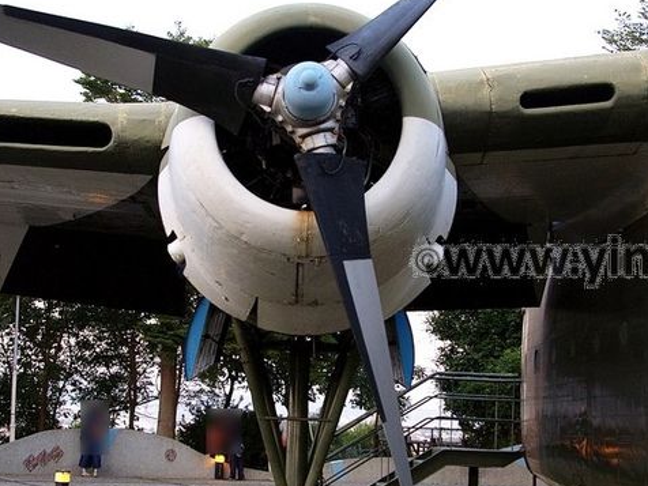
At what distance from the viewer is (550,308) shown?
448 inches

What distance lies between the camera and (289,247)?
627 centimetres

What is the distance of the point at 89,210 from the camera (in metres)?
9.31

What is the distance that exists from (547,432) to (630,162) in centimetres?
418

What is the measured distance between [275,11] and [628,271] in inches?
152

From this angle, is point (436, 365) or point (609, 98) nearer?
point (609, 98)

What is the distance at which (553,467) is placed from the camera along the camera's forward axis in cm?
1125

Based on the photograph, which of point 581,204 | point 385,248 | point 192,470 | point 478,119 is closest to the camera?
point 385,248

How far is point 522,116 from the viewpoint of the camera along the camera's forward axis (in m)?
7.67

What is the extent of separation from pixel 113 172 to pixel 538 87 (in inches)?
130

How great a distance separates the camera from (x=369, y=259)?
6.17 m

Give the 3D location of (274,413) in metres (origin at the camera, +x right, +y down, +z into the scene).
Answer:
(-0.42, 1.44, 8.70)

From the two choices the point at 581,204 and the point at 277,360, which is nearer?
the point at 581,204

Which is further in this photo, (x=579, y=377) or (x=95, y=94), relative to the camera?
(x=95, y=94)

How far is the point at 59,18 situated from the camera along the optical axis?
6.41m

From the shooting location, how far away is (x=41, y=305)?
106 ft

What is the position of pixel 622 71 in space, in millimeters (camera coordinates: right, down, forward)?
(2141, -1230, 7500)

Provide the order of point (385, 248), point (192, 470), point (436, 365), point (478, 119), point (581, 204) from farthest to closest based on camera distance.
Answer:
point (436, 365) > point (192, 470) > point (581, 204) > point (478, 119) > point (385, 248)

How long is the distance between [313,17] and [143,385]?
2993cm

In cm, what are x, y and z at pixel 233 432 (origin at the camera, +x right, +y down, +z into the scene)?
(-250, 522, 2830)

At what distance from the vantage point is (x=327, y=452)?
8341mm

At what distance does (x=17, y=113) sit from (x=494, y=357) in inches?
1146

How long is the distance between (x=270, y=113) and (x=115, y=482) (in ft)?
65.5
